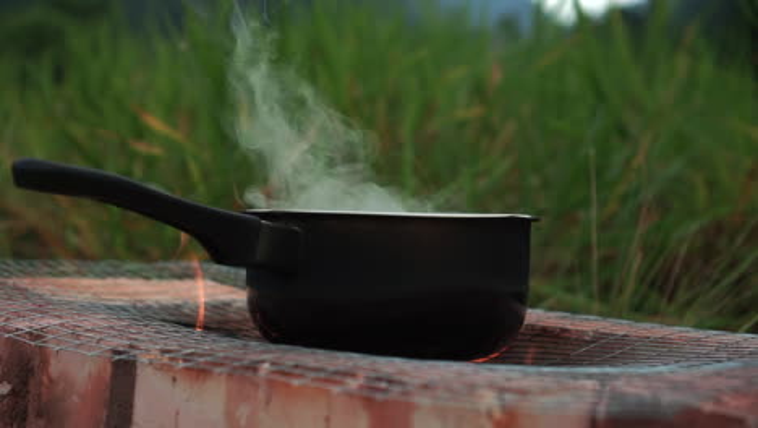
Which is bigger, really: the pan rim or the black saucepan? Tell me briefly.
I'd go with the black saucepan.
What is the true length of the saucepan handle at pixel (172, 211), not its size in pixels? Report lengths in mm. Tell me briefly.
Probably 181 mm.
